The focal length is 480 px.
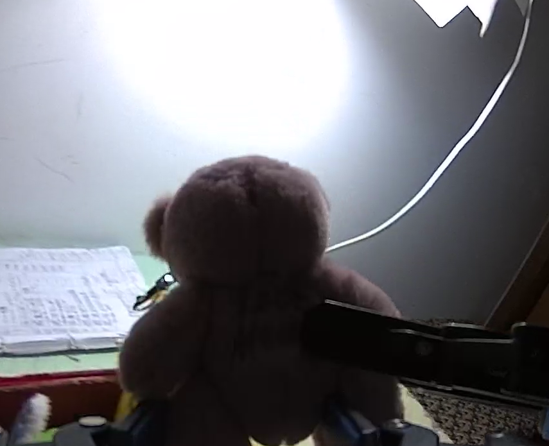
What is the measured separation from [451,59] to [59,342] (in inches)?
33.59

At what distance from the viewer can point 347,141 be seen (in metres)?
0.859

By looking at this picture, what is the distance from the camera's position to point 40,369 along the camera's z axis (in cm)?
45.3

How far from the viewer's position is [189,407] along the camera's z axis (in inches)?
4.88

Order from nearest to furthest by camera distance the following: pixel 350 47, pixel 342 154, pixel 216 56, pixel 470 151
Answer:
pixel 216 56 → pixel 350 47 → pixel 342 154 → pixel 470 151

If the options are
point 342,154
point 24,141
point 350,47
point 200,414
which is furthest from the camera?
point 342,154

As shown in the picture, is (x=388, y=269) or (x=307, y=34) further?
(x=388, y=269)

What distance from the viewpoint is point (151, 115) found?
662 mm

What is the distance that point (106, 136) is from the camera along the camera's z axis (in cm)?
64.2

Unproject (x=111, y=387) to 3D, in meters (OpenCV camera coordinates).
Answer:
(-0.118, 0.117, 0.317)

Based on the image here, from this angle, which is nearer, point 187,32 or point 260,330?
point 260,330

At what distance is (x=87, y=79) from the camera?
590mm

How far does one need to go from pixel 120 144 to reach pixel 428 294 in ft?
3.053

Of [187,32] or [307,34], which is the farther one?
[307,34]

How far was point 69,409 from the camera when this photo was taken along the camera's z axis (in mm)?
302

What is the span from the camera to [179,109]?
67.9cm

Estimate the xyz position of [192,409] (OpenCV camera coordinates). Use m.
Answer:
(-0.023, 0.051, 0.124)

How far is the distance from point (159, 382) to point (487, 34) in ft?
3.313

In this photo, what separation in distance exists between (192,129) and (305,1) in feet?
0.873

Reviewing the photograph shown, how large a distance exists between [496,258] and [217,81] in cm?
106.7

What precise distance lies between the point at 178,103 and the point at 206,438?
613 mm

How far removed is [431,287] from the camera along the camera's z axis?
4.106 ft

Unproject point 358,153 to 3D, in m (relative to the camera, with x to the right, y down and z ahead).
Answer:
(0.158, -0.133, 0.887)
